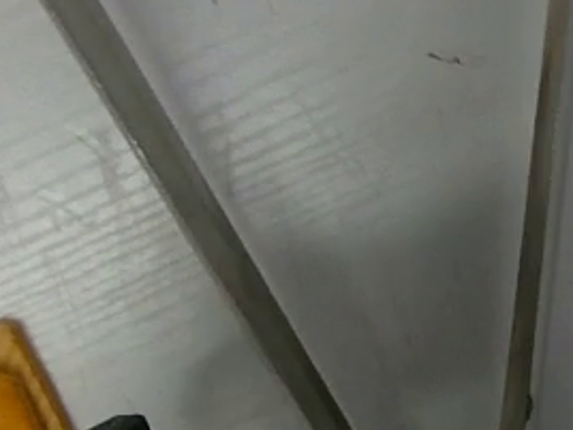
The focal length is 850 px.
Prompt: Does the spot at pixel (67, 394) sit beyond the 10 centimetres mark from the camera? True or false?
Response: true

Prompt: Quick one: depth of the spot at pixel (332, 401)? Use cm.
Response: about 16.3 centimetres

Prompt: Camera distance of the spot at pixel (1, 302)? Use cm.
Response: about 16.9 centimetres

Prompt: Give me the range from the camera to the spot at pixel (341, 112). Use cm.
Response: about 15.9 centimetres

Prompt: Is the spot at pixel (300, 67) less than 10 centimetres from the camera? True or false?
Response: false

